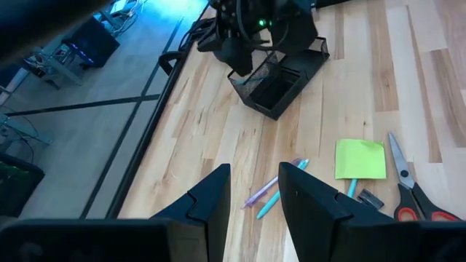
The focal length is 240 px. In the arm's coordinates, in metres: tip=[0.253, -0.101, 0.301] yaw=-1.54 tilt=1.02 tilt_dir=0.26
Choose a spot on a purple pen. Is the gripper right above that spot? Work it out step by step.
Purple pen: at (261, 193)
Where the gripper would land: below the picture
Gap right in the picture ≈ -0.079 m
Gap up in the picture ≈ 0.120 m
Picture right, in the arm's axes = (cos(yaw), sin(yaw)) = (cos(-1.54), sin(-1.54)) = (0.031, -1.000)
Picture up, in the arm's axes = (-sin(yaw), cos(yaw)) = (1.000, 0.031)
Move = gap right * picture right + gap up * picture up = -0.079 * (0.031, -1.000) + 0.120 * (1.000, 0.031) = (0.118, 0.083) m
Goal = tip + move = (0.253, -0.101) + (0.118, 0.083) = (0.371, -0.018) m
Distance to move = sqrt(0.118^2 + 0.083^2) = 0.144 m
Lined up (within 0.02 m)? 0.144 >= 0.02, so no
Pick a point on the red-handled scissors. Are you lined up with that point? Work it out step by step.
Red-handled scissors: at (413, 197)
Where the gripper would land: below the picture
Gap right in the picture ≈ 0.151 m
Gap up in the picture ≈ 0.075 m
Picture right, in the arm's axes = (cos(yaw), sin(yaw)) = (cos(-1.54), sin(-1.54)) = (0.031, -1.000)
Picture up, in the arm's axes = (-sin(yaw), cos(yaw)) = (1.000, 0.031)
Move = gap right * picture right + gap up * picture up = 0.151 * (0.031, -1.000) + 0.075 * (1.000, 0.031) = (0.080, -0.149) m
Goal = tip + move = (0.253, -0.101) + (0.080, -0.149) = (0.333, -0.250) m
Distance to move = sqrt(0.080^2 + (-0.149)^2) = 0.169 m
Lined up (within 0.02 m)? 0.169 >= 0.02, so no
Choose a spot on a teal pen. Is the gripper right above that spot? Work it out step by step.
Teal pen: at (269, 207)
Where the gripper would land: below the picture
Gap right in the picture ≈ -0.064 m
Gap up in the picture ≈ 0.093 m
Picture right, in the arm's axes = (cos(yaw), sin(yaw)) = (cos(-1.54), sin(-1.54)) = (0.031, -1.000)
Picture up, in the arm's axes = (-sin(yaw), cos(yaw)) = (1.000, 0.031)
Move = gap right * picture right + gap up * picture up = -0.064 * (0.031, -1.000) + 0.093 * (1.000, 0.031) = (0.091, 0.067) m
Goal = tip + move = (0.253, -0.101) + (0.091, 0.067) = (0.344, -0.034) m
Distance to move = sqrt(0.091^2 + 0.067^2) = 0.113 m
Lined up (within 0.02 m)? 0.113 >= 0.02, so no
